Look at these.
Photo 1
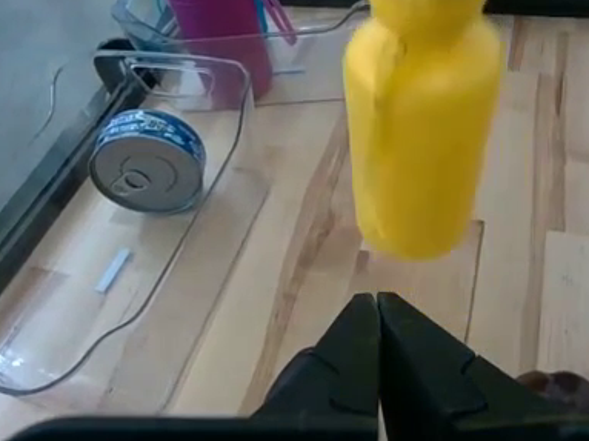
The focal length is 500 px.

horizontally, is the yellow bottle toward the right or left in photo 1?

right

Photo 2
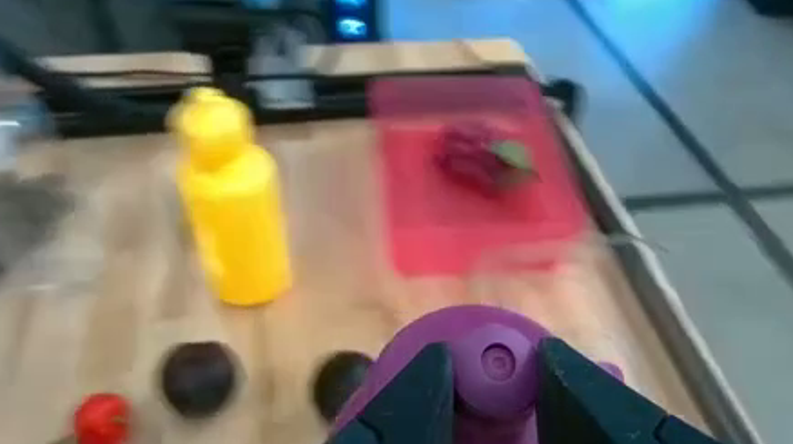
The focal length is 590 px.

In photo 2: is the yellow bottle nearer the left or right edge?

left

